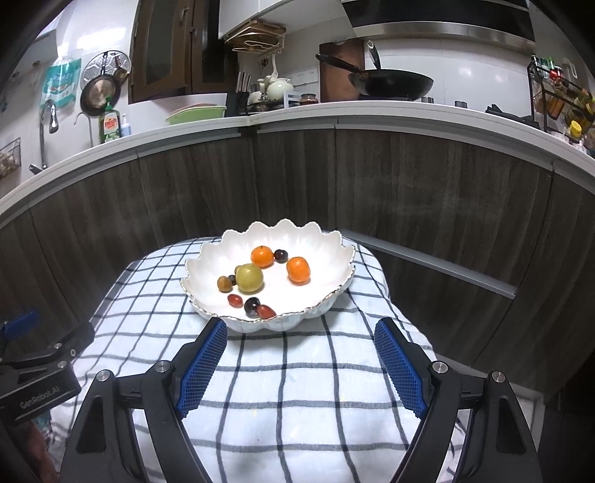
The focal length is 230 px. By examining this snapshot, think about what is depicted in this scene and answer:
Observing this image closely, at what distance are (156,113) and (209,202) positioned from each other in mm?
716

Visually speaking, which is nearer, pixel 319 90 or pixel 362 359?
pixel 362 359

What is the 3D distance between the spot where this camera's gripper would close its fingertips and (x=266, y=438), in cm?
15.7

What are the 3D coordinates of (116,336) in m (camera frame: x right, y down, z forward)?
(-0.316, 0.137, 0.279)

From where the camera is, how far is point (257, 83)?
43.19 inches

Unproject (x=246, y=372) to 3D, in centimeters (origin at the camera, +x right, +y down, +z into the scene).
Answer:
(-6.7, 14.4, 25.0)

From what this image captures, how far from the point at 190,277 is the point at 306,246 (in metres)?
0.231

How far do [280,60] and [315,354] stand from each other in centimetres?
157.7

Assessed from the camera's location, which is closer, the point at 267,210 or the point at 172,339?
the point at 172,339

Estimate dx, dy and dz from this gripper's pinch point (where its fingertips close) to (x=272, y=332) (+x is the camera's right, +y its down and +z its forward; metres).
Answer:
(-0.041, 0.072, 0.182)

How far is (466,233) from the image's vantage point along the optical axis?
0.449 metres

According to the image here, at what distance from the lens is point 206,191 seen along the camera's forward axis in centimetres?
73.5

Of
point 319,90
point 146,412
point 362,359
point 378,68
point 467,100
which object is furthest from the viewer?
point 319,90

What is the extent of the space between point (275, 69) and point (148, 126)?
79.4 cm

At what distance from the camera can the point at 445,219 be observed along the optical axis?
47.5cm

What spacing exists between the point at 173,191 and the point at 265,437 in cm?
71.6

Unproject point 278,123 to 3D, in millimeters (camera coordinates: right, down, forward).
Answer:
(-75, -449, 679)

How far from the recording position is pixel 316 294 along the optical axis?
1.195 ft

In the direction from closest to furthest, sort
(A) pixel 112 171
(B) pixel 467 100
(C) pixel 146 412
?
(C) pixel 146 412 → (A) pixel 112 171 → (B) pixel 467 100

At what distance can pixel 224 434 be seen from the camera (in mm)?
175

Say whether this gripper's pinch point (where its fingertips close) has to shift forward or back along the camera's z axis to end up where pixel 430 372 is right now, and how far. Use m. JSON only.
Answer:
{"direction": "back", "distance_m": 0.062}

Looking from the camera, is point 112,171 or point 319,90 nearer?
point 112,171

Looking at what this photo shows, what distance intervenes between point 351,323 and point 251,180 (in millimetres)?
742

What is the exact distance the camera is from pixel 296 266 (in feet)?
1.239

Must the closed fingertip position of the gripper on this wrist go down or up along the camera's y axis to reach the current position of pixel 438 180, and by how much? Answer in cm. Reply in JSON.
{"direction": "up", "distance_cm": 21.3}

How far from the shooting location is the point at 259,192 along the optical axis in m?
0.900

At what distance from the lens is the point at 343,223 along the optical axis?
69.6 centimetres
